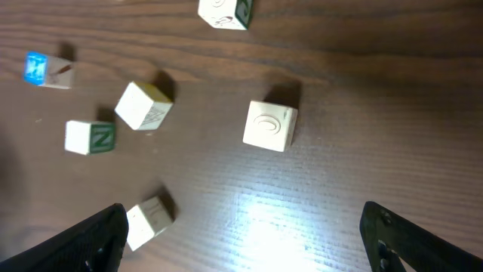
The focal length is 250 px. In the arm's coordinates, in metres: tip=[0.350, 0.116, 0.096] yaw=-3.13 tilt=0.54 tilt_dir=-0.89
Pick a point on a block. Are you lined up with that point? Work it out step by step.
Block: at (272, 117)
Where the gripper would land: (287, 177)
Gap right in the image ~ -0.004 m
Gap up in the image ~ 0.046 m
Image right, in the arm's axes = (cos(yaw), sin(yaw)) = (cos(-3.13), sin(-3.13)) = (-1.000, -0.012)
Image up, in the arm's axes = (-sin(yaw), cos(yaw)) = (0.012, -1.000)
Move = gap right * image right + gap up * image up = -0.004 * (-1.000, -0.012) + 0.046 * (0.012, -1.000) = (0.005, -0.046) m
Goal = tip + move = (0.350, 0.116) + (0.005, -0.046) = (0.355, 0.070) m
Length of the move = sqrt(0.005**2 + (-0.046)**2) = 0.046 m
Lined up (within 0.02 m)? 0.046 >= 0.02, so no
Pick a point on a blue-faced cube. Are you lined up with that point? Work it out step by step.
Blue-faced cube: at (49, 70)
Where the gripper would land: (287, 177)
Gap right in the image ~ -0.240 m
Gap up in the image ~ 0.099 m
Image right, in the arm's axes = (cos(yaw), sin(yaw)) = (cos(-3.13), sin(-3.13)) = (-1.000, -0.012)
Image up, in the arm's axes = (-sin(yaw), cos(yaw)) = (0.012, -1.000)
Move = gap right * image right + gap up * image up = -0.240 * (-1.000, -0.012) + 0.099 * (0.012, -1.000) = (0.241, -0.096) m
Goal = tip + move = (0.350, 0.116) + (0.241, -0.096) = (0.591, 0.020) m
Length of the move = sqrt(0.241**2 + (-0.096)**2) = 0.259 m
Lined up (within 0.02 m)? 0.259 >= 0.02, so no
